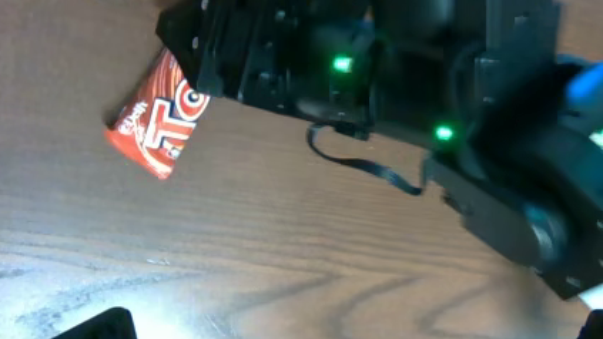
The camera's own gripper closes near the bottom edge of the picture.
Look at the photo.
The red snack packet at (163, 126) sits 10 inches from the gripper's fingertips.
